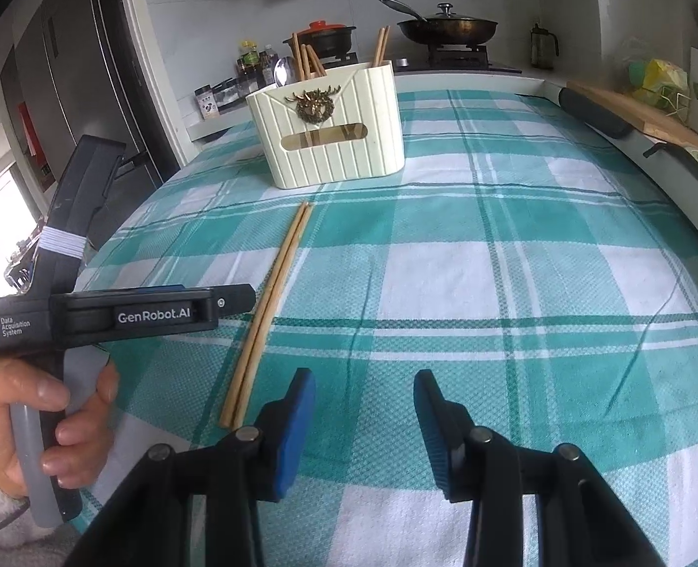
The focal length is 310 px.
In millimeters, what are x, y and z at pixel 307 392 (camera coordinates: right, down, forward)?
(-16, 40, 107)

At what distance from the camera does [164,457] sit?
0.063m

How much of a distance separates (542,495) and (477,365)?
97mm

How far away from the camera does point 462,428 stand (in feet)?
0.253

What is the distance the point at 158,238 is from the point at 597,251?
0.492 m

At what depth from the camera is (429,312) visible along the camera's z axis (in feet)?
0.605

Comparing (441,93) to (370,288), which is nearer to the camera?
(370,288)

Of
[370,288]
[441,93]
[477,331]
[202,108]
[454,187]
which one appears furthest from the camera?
[202,108]

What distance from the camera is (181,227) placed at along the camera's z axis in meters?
0.354

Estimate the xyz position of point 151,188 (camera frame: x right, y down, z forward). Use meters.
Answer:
(-0.724, -0.353, 0.907)

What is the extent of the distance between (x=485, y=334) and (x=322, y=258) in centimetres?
13.9

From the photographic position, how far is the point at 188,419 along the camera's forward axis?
0.158 meters

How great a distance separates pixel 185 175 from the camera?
0.554m

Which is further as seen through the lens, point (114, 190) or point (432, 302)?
point (114, 190)

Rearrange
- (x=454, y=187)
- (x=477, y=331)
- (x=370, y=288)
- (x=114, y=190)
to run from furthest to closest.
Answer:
(x=114, y=190) > (x=454, y=187) > (x=370, y=288) > (x=477, y=331)

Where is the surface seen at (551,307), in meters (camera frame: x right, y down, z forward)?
(0.129, 0.014, 0.163)

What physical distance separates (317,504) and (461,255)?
18.7cm

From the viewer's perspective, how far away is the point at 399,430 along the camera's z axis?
0.136 m

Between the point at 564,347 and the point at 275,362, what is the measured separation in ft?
0.578

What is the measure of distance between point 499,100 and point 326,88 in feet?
1.602

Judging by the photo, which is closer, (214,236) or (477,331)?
(477,331)

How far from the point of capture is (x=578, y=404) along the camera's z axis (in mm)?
116

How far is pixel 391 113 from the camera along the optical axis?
28.3cm
